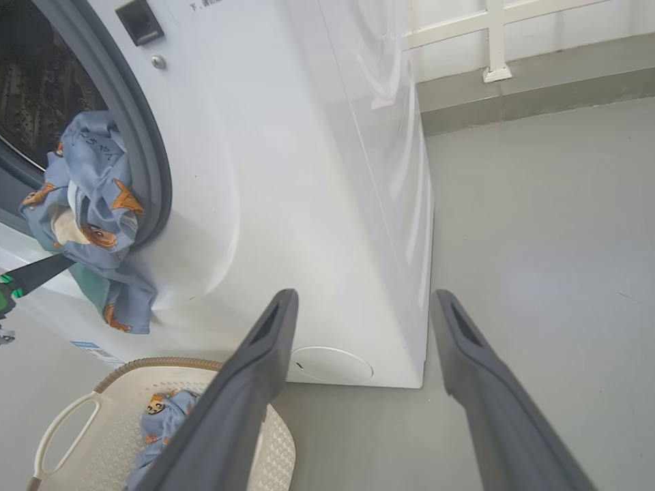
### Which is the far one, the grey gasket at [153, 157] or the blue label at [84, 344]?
blue label

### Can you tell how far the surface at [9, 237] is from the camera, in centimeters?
39.0

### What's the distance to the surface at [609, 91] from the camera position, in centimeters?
70.1

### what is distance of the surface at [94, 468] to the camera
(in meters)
0.416

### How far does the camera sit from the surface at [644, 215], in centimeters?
47.2

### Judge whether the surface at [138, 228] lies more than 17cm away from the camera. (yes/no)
yes

